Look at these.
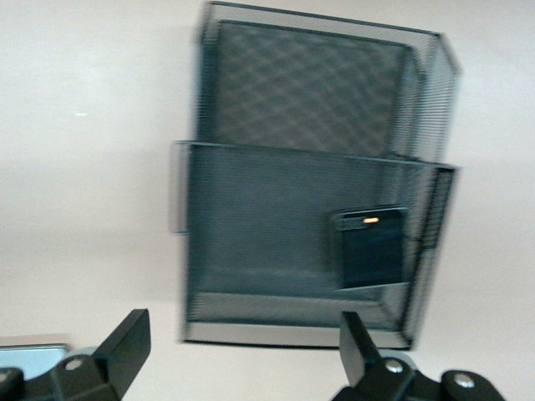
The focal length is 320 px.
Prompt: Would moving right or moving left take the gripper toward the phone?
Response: Right

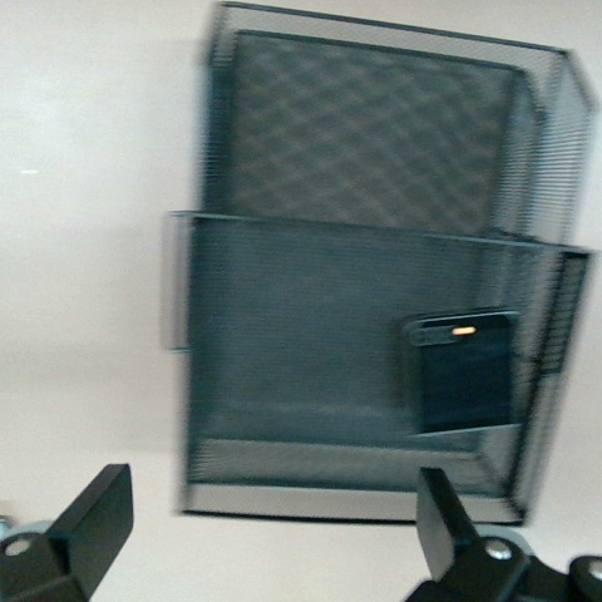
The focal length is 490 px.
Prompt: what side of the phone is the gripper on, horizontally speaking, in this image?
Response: Left

